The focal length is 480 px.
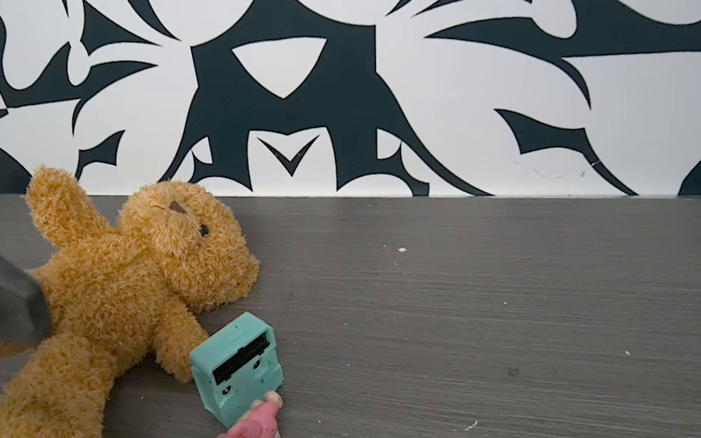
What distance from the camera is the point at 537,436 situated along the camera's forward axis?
335 millimetres

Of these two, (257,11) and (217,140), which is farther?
(217,140)

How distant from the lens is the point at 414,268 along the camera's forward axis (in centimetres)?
49.6

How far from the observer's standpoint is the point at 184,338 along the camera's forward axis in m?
0.374

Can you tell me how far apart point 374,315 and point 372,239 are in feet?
0.395

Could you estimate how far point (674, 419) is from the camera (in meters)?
0.347

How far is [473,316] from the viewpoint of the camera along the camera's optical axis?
0.435 meters

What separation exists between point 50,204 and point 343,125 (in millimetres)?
363

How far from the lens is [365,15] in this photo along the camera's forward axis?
1.880 feet

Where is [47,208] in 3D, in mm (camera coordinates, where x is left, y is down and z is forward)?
(264, -10, 380)

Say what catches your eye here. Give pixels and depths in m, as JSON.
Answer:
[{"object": "teal toy", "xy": [238, 371], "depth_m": 0.332}, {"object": "brown teddy bear", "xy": [116, 315], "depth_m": 0.361}]

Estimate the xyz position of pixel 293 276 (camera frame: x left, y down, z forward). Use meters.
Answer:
(0.063, 0.058, 0.496)

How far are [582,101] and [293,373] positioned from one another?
0.423 m

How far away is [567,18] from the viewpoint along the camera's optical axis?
1.818ft

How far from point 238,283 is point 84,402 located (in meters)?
0.192

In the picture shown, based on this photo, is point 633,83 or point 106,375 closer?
point 106,375

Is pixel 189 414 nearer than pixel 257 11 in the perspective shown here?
Yes

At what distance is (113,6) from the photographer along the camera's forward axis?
601mm
